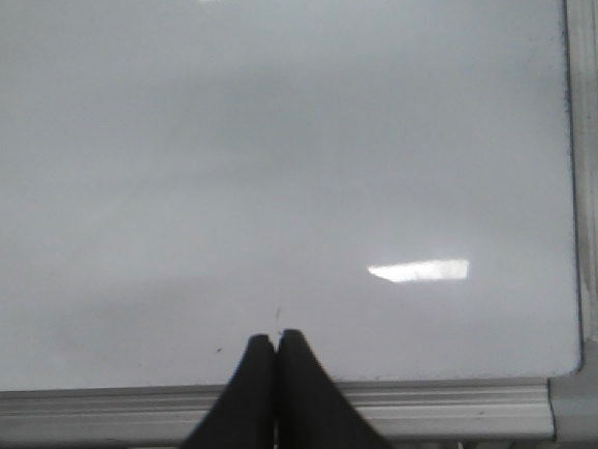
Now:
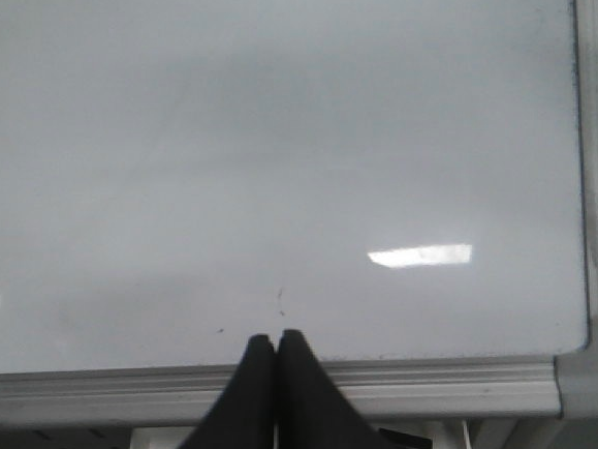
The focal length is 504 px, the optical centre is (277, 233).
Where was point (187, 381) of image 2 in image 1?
[184, 400]
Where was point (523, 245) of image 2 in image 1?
[517, 268]
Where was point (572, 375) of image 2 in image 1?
[566, 397]
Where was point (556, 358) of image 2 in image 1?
[549, 380]
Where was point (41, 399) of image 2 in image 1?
[39, 418]
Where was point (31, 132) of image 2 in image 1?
[34, 153]
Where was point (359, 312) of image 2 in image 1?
[356, 333]
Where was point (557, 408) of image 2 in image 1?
[550, 430]
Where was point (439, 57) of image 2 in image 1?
[434, 84]
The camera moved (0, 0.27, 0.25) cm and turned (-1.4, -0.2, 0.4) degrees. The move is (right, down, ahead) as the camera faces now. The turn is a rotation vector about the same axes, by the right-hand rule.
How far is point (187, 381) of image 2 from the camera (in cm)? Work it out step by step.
In image 1: (184, 400)
Lens distortion: small
With the camera's turn undone = (184, 400) rotated by (1.4, 0.2, -0.4) degrees = (188, 387)
Parallax in y = 387 - 381 = 6 px, too small to triangulate
Depth by eye: about 17.4 cm
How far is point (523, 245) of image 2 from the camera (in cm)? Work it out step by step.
In image 1: (517, 268)
Lens distortion: small
With the camera's turn undone = (517, 268) rotated by (1.4, 0.2, -0.4) degrees = (519, 254)
Parallax in y = 254 - 245 = 9 px, too small to triangulate
Depth by eye: about 16.1 cm
